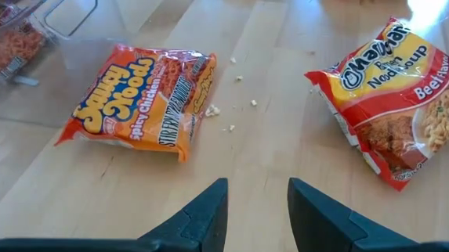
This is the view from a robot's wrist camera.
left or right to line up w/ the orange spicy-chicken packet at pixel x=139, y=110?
Left.
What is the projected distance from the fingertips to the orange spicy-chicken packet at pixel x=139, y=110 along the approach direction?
11.1 centimeters.
